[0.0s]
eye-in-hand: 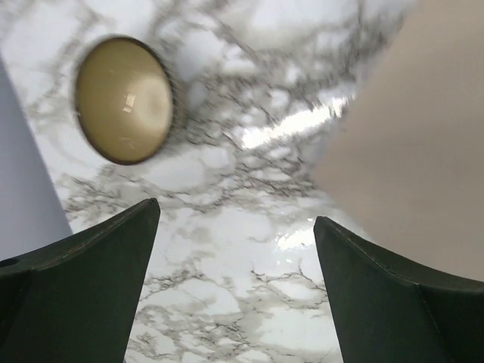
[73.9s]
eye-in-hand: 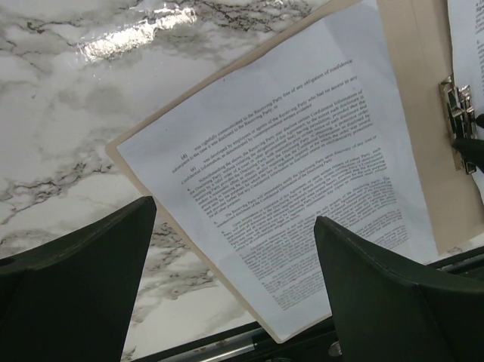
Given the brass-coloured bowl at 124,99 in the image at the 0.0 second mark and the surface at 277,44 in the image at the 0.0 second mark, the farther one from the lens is the brass-coloured bowl at 124,99 in the image at the 0.0 second mark.
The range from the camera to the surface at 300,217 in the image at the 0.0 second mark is 11.5 inches.
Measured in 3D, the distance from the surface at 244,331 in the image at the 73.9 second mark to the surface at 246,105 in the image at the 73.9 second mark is 10.3 inches.
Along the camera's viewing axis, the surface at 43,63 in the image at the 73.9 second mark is 7.7 inches out.
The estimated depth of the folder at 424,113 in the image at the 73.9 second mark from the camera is 10.3 inches.
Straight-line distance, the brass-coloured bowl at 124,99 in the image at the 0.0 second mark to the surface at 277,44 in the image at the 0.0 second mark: 6.5 inches.
